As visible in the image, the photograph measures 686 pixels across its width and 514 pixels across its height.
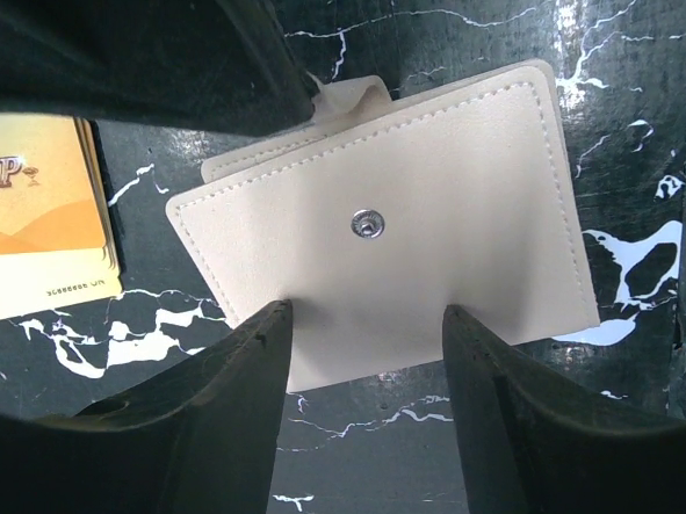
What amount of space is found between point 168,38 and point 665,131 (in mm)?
126

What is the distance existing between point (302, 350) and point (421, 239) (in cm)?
5.2

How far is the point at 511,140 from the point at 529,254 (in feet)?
0.10

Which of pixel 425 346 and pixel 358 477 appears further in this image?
pixel 358 477

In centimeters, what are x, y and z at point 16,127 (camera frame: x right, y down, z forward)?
(-10.2, -4.1, 16.1)

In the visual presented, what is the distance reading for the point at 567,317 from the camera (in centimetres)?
13.8

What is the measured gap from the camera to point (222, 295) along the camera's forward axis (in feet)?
0.50

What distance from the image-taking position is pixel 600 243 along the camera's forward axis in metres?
0.14

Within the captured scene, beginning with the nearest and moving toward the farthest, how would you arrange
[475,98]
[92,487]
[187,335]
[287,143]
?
[92,487], [475,98], [287,143], [187,335]

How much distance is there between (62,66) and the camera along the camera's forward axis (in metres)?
0.07

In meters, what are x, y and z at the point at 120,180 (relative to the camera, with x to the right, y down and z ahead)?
(-0.072, -0.025, 0.166)

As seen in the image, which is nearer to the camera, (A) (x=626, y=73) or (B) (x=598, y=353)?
(A) (x=626, y=73)

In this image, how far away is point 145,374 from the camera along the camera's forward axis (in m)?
0.19

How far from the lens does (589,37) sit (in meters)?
0.13

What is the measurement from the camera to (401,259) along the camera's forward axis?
13.8cm

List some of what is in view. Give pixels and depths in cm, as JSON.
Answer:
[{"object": "orange card", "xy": [6, 221], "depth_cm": 17.3}, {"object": "cream card holder", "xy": [388, 221], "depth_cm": 13.4}]

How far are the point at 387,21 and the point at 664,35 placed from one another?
7.1cm

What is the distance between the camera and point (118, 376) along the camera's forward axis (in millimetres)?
193
